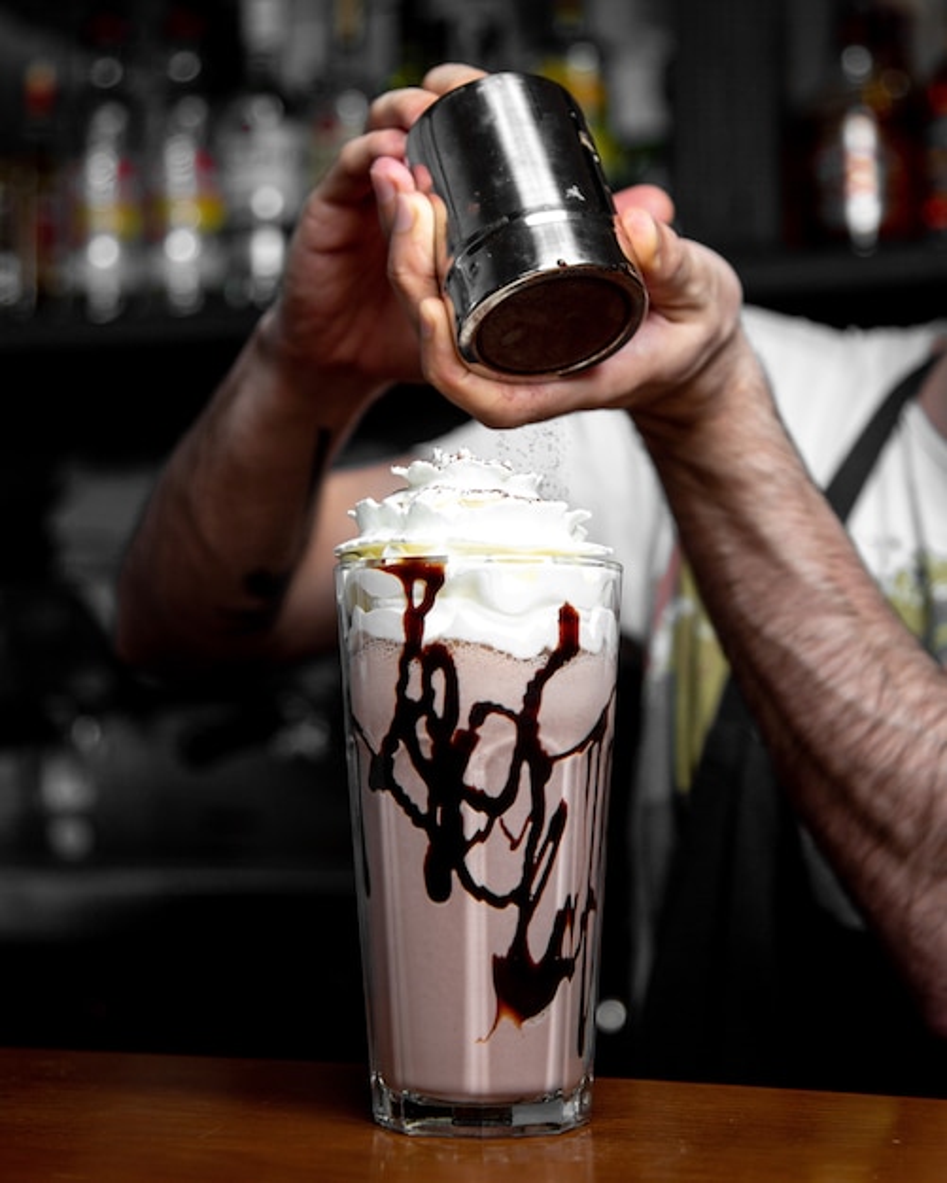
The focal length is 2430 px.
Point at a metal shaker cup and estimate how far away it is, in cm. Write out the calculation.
Location: (526, 229)
Opposite edges: (484, 78), (568, 373)
Apparent size = sqrt((568 - 484)^2 + (373 - 78)^2) = 307 px
Actual size: about 10.0 cm
Depth = focal length * actual size / apparent size = 2430 * 10.0 / 307 = 79.2 cm
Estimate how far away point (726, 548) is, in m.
1.059
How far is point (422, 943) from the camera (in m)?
0.749
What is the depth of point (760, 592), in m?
1.060
